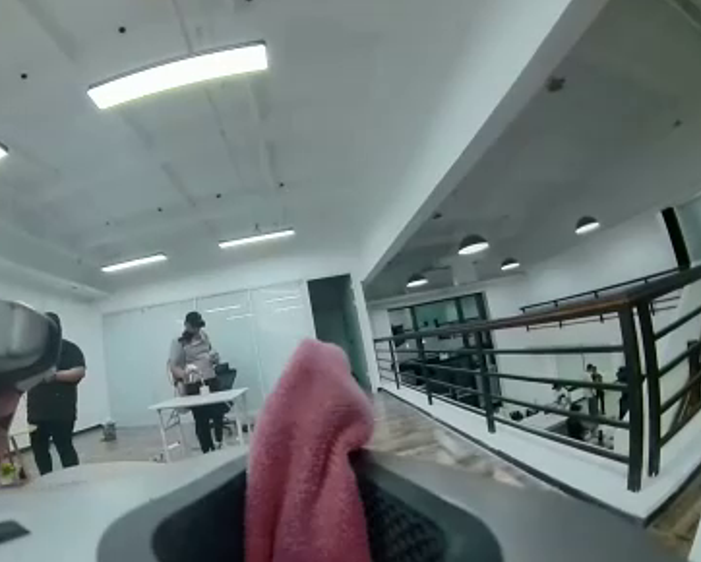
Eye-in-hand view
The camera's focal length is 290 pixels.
### please estimate depth for pixel <283, 88>
[metres]
2.72 m

### please estimate depth for pixel <66, 150>
[metres]
2.33 m

### please estimate depth for pixel <401, 41>
[metres]
2.14 m

### please estimate depth for pixel <268, 165>
[metres]
3.94 m

### please estimate depth for pixel <281, 343>
[metres]
5.13 m

### please estimate depth for pixel <82, 99>
[metres]
1.89 m

### From where this photo was taken, how far away is pixel <378, 256> in metres?
4.36 m

